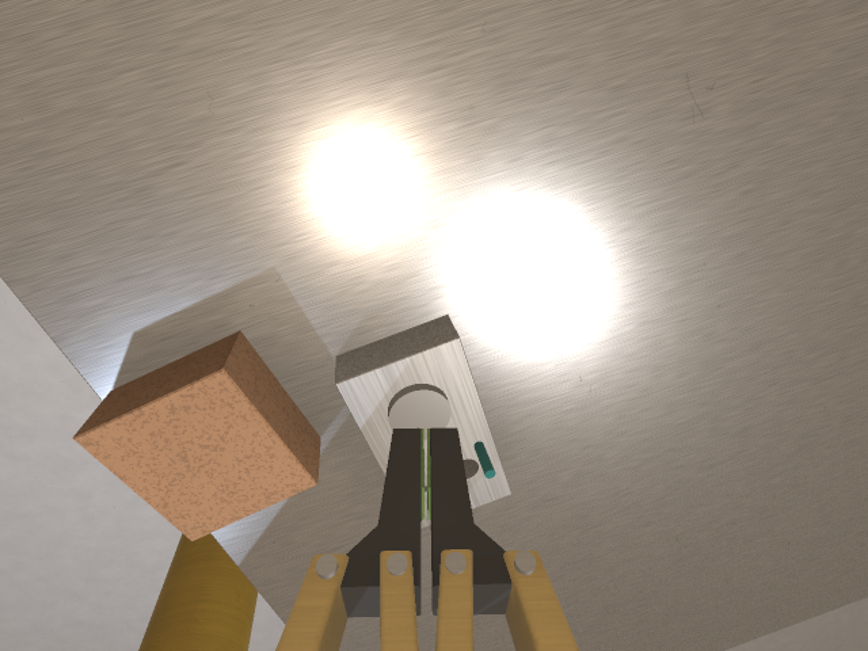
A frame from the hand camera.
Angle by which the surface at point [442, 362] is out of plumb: 90 deg
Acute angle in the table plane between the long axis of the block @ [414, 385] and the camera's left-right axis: 72 deg
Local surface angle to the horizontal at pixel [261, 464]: 0 deg
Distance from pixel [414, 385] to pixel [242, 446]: 91mm
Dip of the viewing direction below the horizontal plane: 61 deg
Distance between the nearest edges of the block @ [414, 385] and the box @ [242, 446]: 31mm
